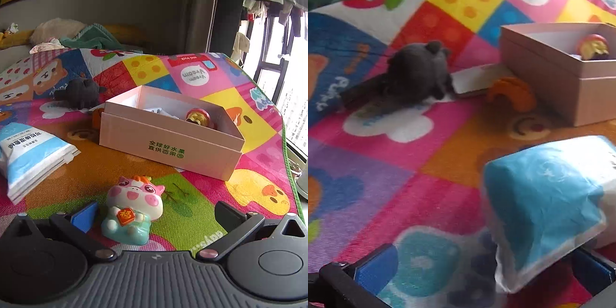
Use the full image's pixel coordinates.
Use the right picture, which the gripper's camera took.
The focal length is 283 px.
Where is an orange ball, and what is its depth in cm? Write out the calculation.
Pixel: (513, 96)
Edge pixels: (491, 85), (537, 102)
Apparent span = sqrt((537 - 491)**2 + (102 - 85)**2) = 49 px
Physical span ~ 5.3 cm
Distance = focal length * physical span / apparent span = 283 * 5.3 / 49 = 30.6 cm
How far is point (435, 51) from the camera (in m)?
0.300
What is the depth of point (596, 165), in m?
0.134
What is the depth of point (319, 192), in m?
0.219
